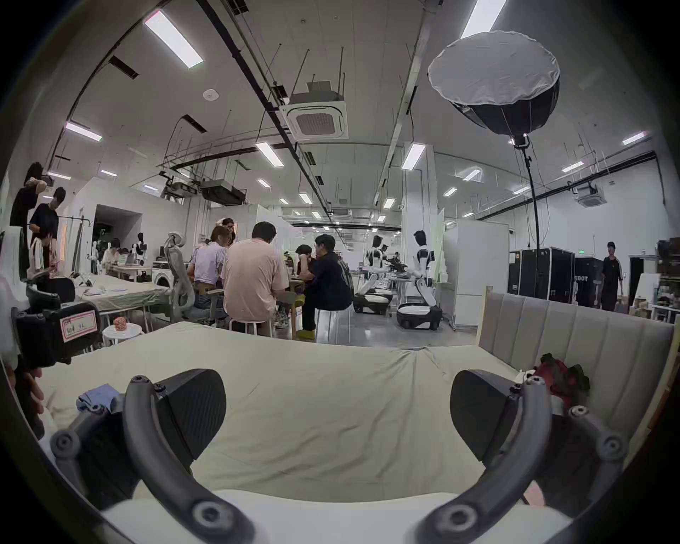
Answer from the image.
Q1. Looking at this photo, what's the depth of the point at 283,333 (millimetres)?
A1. 2597 mm

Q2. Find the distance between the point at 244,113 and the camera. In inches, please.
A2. 158.3 in

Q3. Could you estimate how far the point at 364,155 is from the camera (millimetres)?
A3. 6347 mm

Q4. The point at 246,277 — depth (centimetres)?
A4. 141.4 cm

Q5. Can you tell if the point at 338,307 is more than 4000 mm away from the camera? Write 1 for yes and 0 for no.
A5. 0

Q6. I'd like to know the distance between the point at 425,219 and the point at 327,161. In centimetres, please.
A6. 423.2 cm

